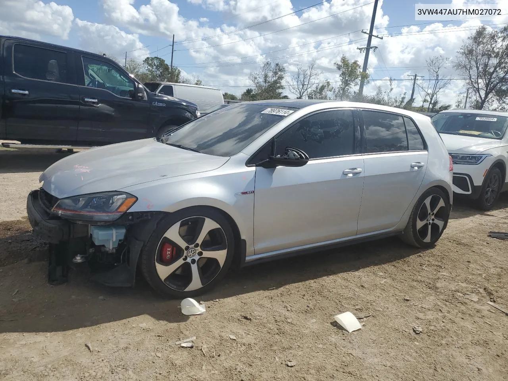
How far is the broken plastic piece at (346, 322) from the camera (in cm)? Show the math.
Endpoints: (340, 313), (356, 330)
Actual span ≈ 17.2 cm
Span in pixels = sqrt((356 - 340)^2 + (330 - 313)^2) = 23 px
Focal length ≈ 410 px
Distance = focal length * actual span / span in pixels = 410 * 17.2 / 23 = 306.6 cm
